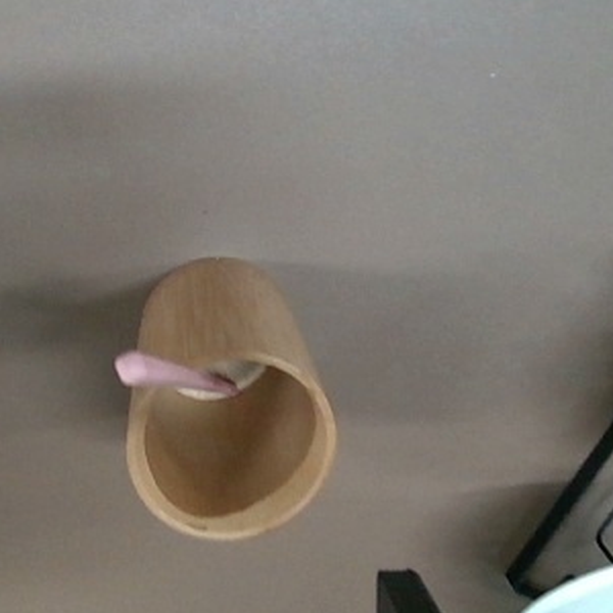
Operator: What depth would a depth sensor at the camera report for the brown cylinder at pixel (233, 423)? Measure in millimetres. Roughly is fine.
Robot: 387 mm
Operator: How far should the jaws open to grab the brown cylinder at pixel (233, 423)? Measure in millimetres. Roughly is fine.
Robot: 80 mm
